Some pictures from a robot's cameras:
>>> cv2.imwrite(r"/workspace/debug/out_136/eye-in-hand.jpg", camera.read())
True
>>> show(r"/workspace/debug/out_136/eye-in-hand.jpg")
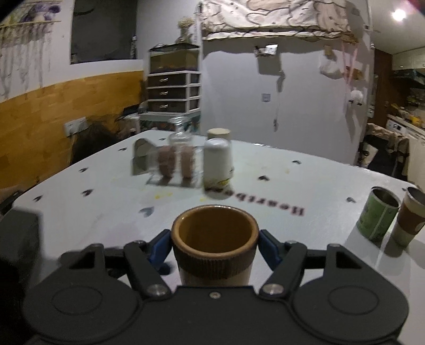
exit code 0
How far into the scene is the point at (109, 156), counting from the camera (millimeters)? 605
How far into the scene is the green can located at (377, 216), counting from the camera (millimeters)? 265
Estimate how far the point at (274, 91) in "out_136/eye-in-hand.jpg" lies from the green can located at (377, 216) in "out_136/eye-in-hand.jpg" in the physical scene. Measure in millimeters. 1073
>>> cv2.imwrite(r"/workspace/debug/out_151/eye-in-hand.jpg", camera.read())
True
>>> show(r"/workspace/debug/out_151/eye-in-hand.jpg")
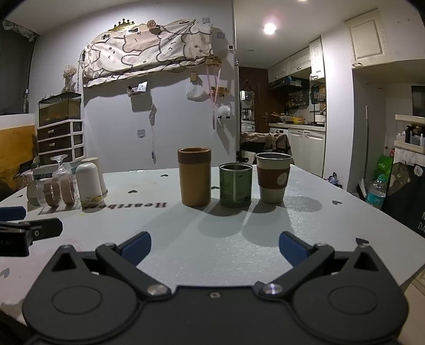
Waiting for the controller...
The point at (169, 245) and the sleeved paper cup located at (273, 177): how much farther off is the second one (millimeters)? 117
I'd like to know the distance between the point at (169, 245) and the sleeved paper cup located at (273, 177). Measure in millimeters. 250
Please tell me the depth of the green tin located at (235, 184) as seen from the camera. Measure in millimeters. 402
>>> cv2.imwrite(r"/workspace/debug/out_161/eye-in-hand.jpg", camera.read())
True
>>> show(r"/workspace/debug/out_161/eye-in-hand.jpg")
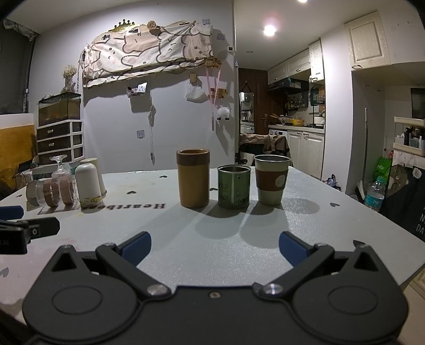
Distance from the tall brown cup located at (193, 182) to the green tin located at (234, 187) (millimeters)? 86
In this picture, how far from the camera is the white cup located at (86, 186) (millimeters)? 408
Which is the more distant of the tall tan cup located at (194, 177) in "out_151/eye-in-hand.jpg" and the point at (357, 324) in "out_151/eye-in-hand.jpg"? tall tan cup located at (194, 177) in "out_151/eye-in-hand.jpg"
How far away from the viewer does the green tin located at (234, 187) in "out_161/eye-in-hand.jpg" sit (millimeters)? 406
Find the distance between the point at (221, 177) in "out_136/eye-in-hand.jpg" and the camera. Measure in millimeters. 432
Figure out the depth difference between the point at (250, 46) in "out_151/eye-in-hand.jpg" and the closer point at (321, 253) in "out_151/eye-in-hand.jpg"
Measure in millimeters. 2083
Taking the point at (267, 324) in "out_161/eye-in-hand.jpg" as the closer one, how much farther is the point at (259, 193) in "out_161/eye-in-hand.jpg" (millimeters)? 402
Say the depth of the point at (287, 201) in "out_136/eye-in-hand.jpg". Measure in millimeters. 401
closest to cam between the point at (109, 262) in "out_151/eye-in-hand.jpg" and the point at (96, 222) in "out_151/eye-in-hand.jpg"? point at (109, 262) in "out_151/eye-in-hand.jpg"
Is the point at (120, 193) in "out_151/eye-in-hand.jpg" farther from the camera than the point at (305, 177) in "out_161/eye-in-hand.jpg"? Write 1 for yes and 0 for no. 0
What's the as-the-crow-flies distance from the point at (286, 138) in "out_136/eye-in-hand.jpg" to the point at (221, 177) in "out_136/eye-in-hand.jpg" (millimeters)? 951
